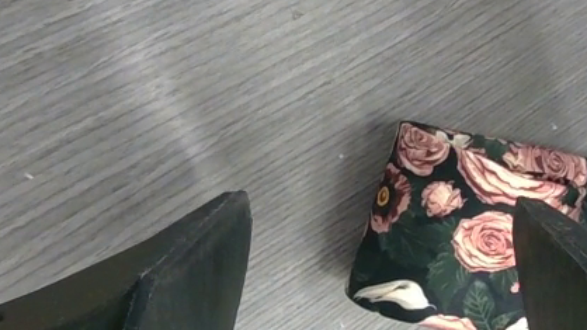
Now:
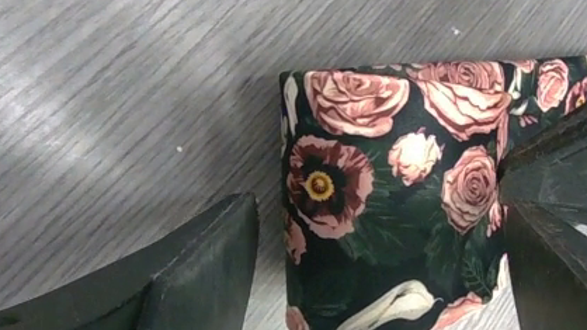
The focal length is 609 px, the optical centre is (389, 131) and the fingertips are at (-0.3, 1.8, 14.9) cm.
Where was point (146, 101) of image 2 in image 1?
[329, 119]
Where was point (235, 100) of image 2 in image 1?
[383, 134]
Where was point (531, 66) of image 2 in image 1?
out of view
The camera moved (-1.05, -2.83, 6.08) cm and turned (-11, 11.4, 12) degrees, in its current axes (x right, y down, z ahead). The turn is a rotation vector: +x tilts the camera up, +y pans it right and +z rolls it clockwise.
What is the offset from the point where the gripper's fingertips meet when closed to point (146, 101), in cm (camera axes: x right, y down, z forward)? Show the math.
Same point in image 1: (329, 119)
Lens distortion: small
With the camera's turn undone = (329, 119) rotated by (11, -11.4, -12) degrees = (186, 25)
Shift in y = 25 - 101 = -76 px
Pixels from centre = 25 - 131 = -106 px
Depth = (focal length * move down - pixels from centre * move ahead) / shift = (609 * (-2.83) - (-106) * 6.08) / (-76) = (-1723.47 - (-644.48)) / (-76) = -1078.99 / (-76) = 14.2 cm
Right of the camera = (x - centre x) * depth / focal length = (146 - 389) * 14.2 / 609 = -5.7 cm
Down from the camera = (y - centre y) * depth / focal length = (101 - 131) * 14.2 / 609 = -0.7 cm
Offset = (right, down, depth) - fingertips = (-5.7, -0.7, 14.2) - (-0.3, 1.8, 14.9) = (-5.4, -2.5, -0.7) cm
Is that point where the fingertips would close? no
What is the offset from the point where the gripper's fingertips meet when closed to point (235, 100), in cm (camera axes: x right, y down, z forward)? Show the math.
Same point in image 1: (383, 134)
Lens distortion: small
With the camera's turn undone = (383, 134) rotated by (11, -11.4, -12) degrees = (247, 29)
Shift in y = 29 - 100 = -71 px
Pixels from centre = 29 - 131 = -102 px
Depth = (focal length * move down - pixels from centre * move ahead) / shift = (609 * (-2.83) - (-102) * 6.08) / (-71) = (-1723.47 - (-620.16)) / (-71) = -1103.31 / (-71) = 15.5 cm
Right of the camera = (x - centre x) * depth / focal length = (235 - 389) * 15.5 / 609 = -3.9 cm
Down from the camera = (y - centre y) * depth / focal length = (100 - 131) * 15.5 / 609 = -0.8 cm
Offset = (right, down, depth) - fingertips = (-3.9, -0.8, 15.5) - (-0.3, 1.8, 14.9) = (-3.6, -2.6, 0.6) cm
Is that point where the fingertips would close? no
